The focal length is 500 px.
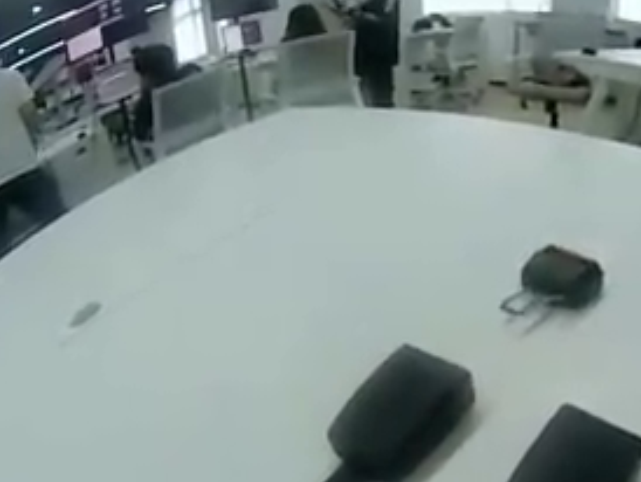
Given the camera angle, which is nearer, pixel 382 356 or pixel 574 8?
pixel 382 356

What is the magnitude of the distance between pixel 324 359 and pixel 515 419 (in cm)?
13.1

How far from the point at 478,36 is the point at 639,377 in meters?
4.327

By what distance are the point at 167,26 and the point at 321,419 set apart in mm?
4481

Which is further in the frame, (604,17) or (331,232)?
(604,17)

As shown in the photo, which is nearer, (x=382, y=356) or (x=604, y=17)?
(x=382, y=356)

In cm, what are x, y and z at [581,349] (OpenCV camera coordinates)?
(16.3, 6.5, 27.4)

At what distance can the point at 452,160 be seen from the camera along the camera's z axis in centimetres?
62.4

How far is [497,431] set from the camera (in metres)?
0.234

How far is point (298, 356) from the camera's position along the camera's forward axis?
0.326 m

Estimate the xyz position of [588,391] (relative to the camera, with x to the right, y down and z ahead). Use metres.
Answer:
(0.152, 0.083, 0.243)

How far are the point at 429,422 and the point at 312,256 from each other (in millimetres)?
240

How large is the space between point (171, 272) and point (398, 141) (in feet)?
1.312

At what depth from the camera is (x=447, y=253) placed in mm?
405

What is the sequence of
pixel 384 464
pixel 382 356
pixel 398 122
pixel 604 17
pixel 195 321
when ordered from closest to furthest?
1. pixel 384 464
2. pixel 382 356
3. pixel 195 321
4. pixel 398 122
5. pixel 604 17

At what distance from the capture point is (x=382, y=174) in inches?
23.95

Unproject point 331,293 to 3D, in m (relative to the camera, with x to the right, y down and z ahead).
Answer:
(0.008, 0.041, 0.386)

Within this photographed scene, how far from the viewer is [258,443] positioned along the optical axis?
266 millimetres

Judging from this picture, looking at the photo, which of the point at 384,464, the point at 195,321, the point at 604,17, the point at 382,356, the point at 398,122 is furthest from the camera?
the point at 604,17

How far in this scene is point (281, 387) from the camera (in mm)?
304

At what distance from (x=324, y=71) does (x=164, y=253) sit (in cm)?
211.3

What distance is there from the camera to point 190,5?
4.093m

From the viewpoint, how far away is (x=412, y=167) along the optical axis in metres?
0.615
